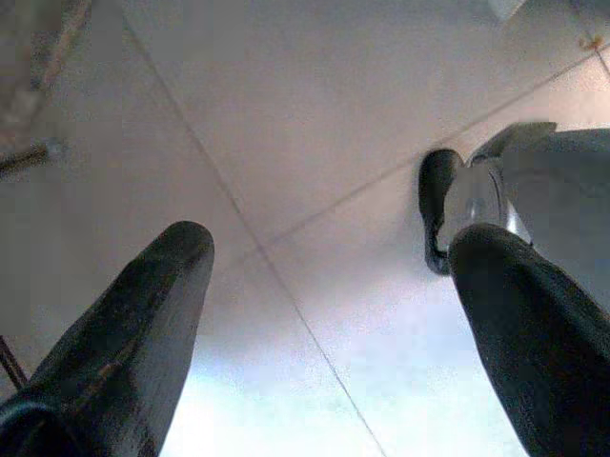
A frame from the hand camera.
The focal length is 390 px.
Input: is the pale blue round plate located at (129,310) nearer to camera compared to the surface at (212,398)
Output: This image doesn't seem to have a pale blue round plate in it.
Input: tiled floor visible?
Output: yes
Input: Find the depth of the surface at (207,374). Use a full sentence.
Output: From where the picture was taken, the surface at (207,374) is about 69.6 centimetres away.
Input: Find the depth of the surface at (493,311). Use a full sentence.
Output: In this image, the depth of the surface at (493,311) is roughly 8.3 centimetres.
